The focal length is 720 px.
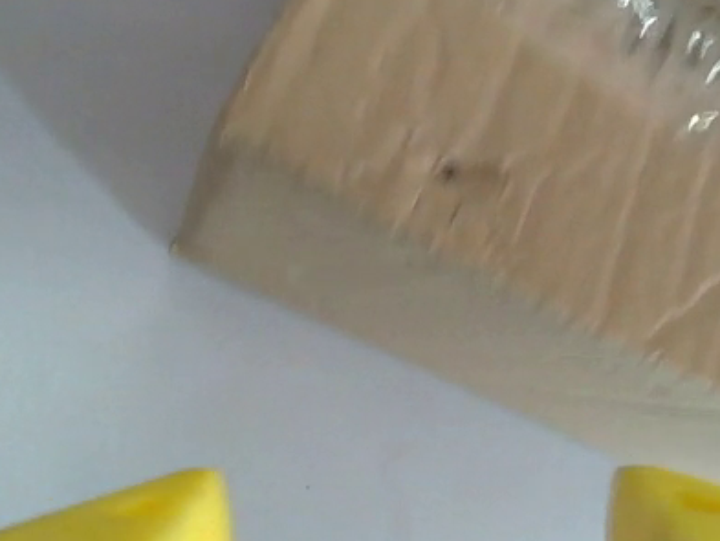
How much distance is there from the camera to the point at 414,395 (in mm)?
284

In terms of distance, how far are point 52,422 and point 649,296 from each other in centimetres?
19.8

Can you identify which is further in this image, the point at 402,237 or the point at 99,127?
the point at 99,127

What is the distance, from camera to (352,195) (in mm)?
120

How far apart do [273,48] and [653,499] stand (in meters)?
0.087

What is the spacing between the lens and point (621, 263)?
0.132 m

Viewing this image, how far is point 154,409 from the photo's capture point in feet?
0.840

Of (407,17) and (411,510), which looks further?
(411,510)

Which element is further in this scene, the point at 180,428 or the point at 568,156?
the point at 180,428

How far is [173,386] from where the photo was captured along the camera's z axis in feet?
0.849

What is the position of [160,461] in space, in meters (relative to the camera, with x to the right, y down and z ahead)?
(-0.068, 0.065, 0.255)

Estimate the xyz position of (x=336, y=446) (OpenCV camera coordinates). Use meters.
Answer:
(-0.008, 0.065, 0.273)

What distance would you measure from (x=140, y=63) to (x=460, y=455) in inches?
7.62

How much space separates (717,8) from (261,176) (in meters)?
0.102

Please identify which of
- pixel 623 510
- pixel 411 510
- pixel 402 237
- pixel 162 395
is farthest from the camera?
pixel 411 510

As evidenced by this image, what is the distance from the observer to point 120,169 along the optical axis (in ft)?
0.858

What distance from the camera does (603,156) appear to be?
0.438ft

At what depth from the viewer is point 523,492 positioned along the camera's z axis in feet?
0.962

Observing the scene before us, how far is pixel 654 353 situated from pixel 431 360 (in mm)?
134

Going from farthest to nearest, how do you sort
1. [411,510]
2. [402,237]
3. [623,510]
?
[411,510], [402,237], [623,510]

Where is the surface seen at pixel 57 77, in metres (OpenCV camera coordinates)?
(-0.107, -0.069, 0.259)

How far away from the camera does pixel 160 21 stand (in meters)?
0.272

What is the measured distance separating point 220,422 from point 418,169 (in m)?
0.167
